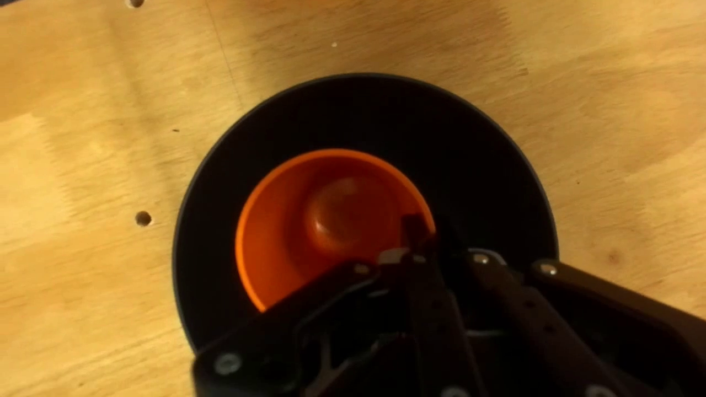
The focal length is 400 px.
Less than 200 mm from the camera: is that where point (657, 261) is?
No
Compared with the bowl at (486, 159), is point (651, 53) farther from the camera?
Yes
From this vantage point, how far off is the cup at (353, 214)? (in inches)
8.3 in
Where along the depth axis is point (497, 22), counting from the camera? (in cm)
24.2 cm
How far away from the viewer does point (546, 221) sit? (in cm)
17.8 cm
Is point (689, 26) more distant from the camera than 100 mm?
Yes
